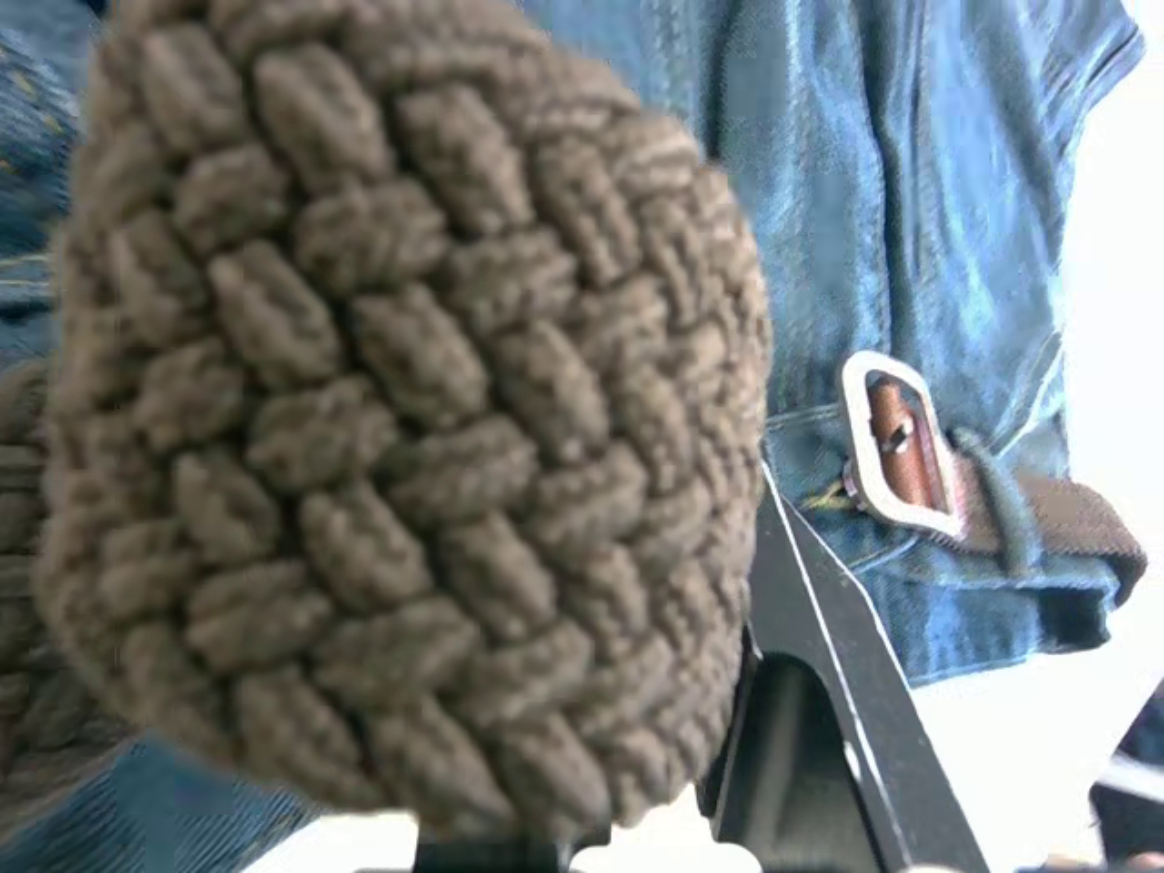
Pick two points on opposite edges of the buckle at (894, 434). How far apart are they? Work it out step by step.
True size ≈ 4.7 cm
Endpoints: (883, 355), (907, 527)
Size in the image = √((907 − 883)² + (527 − 355)²) = 174 px
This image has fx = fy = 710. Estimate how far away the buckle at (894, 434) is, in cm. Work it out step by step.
Depth = focal length × true size ÷ size in the image = 710 × 4.7 ÷ 174 = 19.2 cm
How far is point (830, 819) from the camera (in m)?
0.056
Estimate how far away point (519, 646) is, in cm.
5.0
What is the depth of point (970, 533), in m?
0.224
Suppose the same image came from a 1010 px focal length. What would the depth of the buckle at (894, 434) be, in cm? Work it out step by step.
Depth = focal length × true size ÷ size in the image = 1010 × 4.7 ÷ 174 = 27.3 cm
